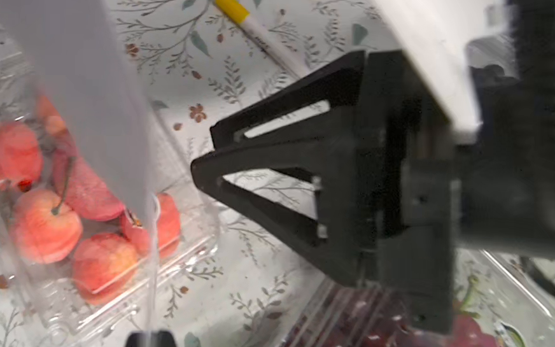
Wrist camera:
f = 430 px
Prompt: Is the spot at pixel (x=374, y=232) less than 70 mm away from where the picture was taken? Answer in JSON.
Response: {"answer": false}

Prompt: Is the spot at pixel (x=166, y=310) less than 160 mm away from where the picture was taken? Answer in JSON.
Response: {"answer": false}

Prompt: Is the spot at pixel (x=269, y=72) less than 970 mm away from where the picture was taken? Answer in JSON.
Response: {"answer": true}

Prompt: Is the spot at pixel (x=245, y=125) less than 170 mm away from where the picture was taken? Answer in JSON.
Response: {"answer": false}

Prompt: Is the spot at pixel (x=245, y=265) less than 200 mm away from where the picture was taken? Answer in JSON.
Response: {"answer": false}

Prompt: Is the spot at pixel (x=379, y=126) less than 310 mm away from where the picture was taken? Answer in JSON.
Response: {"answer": true}

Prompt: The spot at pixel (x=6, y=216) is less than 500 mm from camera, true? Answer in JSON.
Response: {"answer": true}

